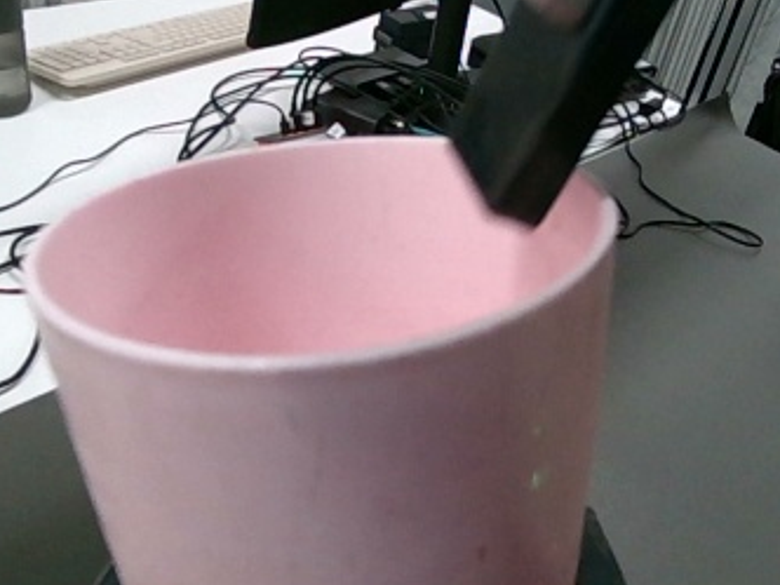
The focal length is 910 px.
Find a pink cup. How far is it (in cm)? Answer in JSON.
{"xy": [327, 370], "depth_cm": 8.2}
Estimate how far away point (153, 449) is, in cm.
9.1
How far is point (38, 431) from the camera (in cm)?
66.1
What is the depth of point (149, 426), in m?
0.089
